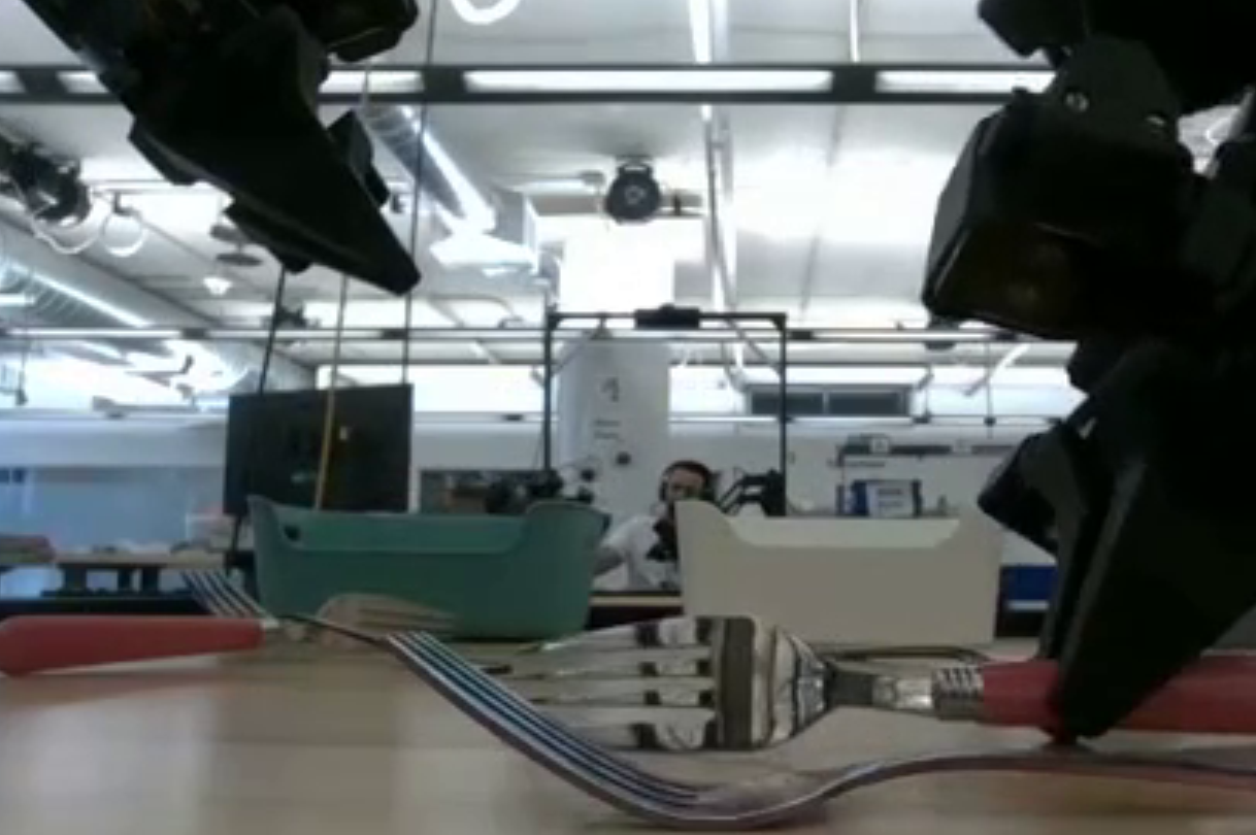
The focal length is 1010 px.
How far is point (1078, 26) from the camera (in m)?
0.26
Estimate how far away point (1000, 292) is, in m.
0.26
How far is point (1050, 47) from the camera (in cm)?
27.1
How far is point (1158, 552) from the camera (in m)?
0.22
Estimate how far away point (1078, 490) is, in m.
0.25
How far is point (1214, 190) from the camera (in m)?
0.24
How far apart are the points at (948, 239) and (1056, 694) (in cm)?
11.0
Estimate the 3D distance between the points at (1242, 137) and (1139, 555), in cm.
12.4
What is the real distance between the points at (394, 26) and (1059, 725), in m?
0.34
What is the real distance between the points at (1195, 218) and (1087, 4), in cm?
6.4
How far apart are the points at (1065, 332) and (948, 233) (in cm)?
4.6
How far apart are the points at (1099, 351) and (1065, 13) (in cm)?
8.6
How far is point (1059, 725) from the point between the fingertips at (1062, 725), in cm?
0.5
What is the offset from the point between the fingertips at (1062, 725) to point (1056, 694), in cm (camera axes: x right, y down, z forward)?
-0.3, -0.8, -0.4
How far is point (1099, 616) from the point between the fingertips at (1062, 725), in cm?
2.6
